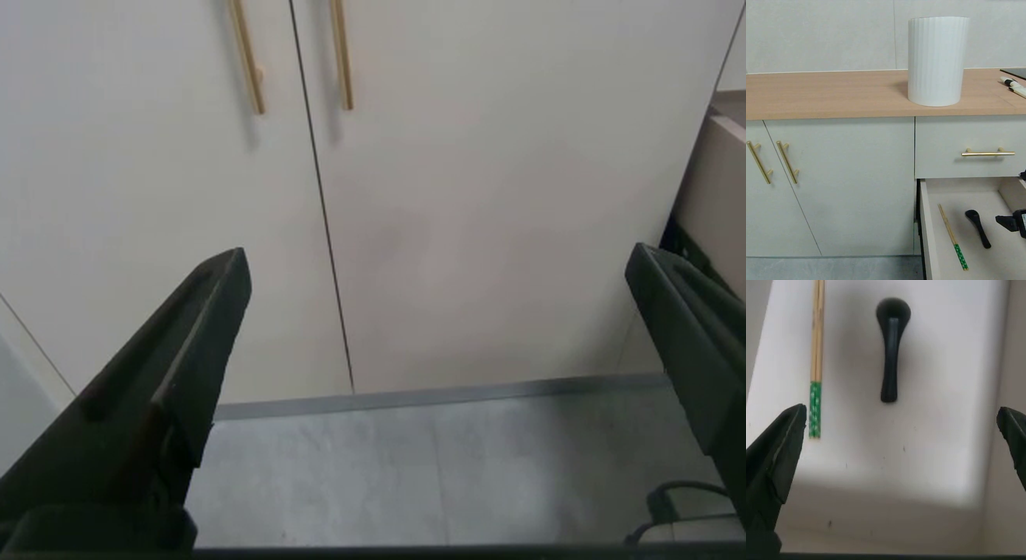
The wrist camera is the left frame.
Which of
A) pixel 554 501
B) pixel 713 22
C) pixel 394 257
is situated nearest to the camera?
pixel 713 22

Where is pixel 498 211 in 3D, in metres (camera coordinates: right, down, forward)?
(0.136, -0.075, 0.548)

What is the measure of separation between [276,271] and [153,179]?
0.510ft

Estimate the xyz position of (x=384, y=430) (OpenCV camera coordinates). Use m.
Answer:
(0.019, 0.240, 0.814)

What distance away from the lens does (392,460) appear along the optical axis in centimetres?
77.7

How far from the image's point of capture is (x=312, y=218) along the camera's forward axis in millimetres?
536

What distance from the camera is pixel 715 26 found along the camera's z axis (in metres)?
0.438

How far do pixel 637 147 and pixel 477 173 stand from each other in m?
0.169

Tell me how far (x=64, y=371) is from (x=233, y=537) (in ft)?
1.038

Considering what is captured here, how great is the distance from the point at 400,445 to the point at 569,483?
0.259 meters

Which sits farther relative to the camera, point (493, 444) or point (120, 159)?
point (493, 444)

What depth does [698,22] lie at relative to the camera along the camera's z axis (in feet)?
1.426

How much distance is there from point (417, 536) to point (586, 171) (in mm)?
526

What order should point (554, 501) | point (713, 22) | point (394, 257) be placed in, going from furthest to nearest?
point (554, 501)
point (394, 257)
point (713, 22)

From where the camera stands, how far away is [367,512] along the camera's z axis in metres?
0.724

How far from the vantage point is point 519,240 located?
575 millimetres

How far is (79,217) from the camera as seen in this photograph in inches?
19.98

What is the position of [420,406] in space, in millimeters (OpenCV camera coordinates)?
(78, 208, 834)

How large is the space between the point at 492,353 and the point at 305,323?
26.1cm

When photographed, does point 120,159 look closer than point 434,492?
Yes

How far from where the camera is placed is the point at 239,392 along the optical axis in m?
0.709

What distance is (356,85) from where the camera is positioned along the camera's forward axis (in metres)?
0.451

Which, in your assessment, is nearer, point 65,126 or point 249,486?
point 65,126
